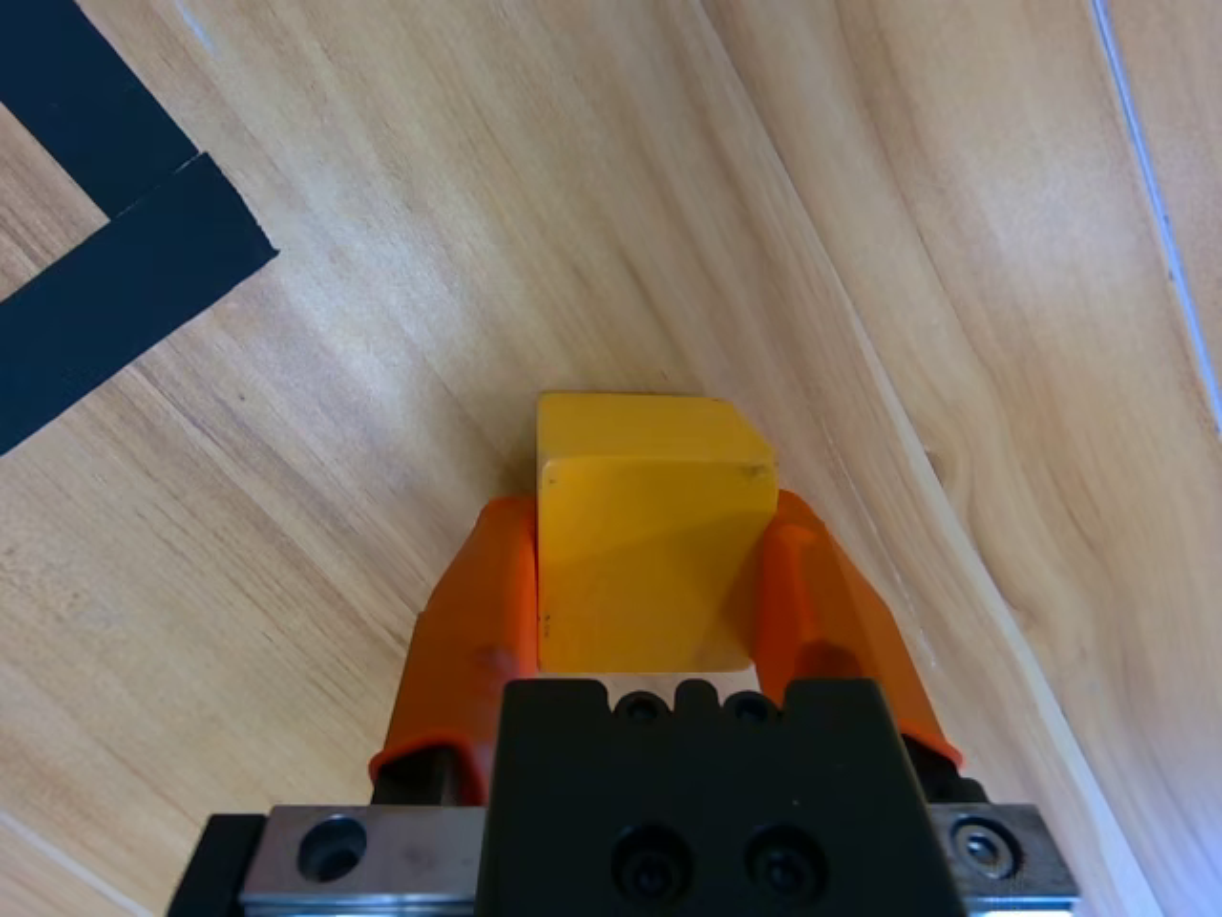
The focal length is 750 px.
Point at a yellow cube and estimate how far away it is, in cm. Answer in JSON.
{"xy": [655, 482], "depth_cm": 12.2}
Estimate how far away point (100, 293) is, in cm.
13.3
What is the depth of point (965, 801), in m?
0.09
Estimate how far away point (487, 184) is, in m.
0.14
